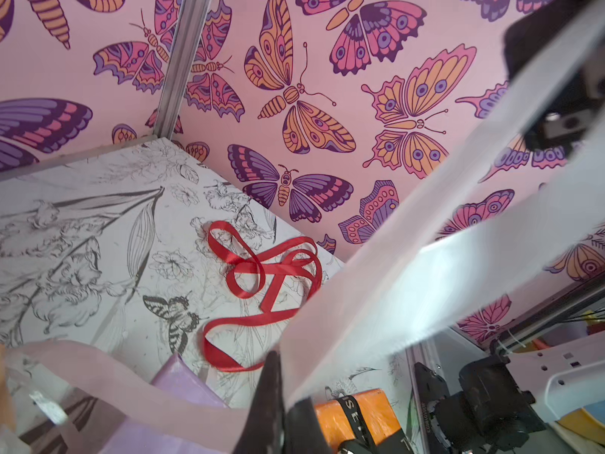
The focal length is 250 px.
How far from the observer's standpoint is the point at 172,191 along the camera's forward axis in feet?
1.613

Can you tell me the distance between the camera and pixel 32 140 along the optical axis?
36.0cm

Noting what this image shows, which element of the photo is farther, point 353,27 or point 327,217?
point 327,217

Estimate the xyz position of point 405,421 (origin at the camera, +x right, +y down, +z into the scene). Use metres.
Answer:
(0.161, 0.288, 0.422)

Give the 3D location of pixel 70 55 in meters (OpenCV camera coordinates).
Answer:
(-0.350, -0.242, 0.351)

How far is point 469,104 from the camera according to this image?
1.653 ft

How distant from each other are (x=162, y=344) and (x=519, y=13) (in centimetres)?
70.7

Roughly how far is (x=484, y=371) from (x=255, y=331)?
34.1 cm

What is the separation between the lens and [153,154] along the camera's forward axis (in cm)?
53.3

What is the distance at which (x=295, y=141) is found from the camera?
59.5cm

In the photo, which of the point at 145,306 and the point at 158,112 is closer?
the point at 145,306

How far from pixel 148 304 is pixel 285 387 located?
313 millimetres

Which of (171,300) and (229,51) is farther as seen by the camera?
(229,51)

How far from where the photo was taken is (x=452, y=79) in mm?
491

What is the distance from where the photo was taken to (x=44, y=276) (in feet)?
0.891

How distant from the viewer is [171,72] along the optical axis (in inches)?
21.87

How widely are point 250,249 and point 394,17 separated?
473 millimetres
